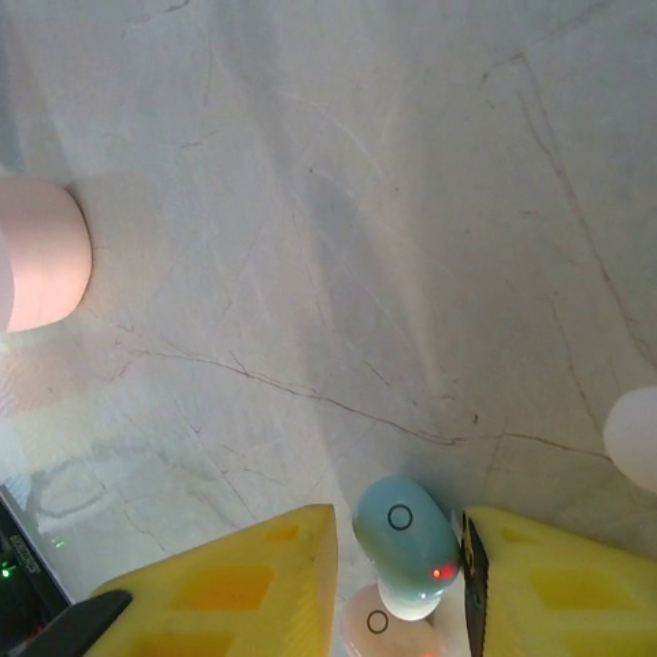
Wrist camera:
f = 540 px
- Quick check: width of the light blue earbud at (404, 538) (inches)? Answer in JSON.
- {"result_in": 0.6}
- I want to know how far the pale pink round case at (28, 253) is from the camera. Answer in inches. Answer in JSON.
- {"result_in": 6.1}
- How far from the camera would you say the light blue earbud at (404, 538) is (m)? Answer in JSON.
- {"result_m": 0.088}
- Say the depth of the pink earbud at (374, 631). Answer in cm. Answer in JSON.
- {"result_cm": 10.1}
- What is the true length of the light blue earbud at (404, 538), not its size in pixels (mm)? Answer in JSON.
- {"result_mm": 25}
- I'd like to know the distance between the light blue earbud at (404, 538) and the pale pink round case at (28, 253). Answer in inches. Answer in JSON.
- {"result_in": 5.5}
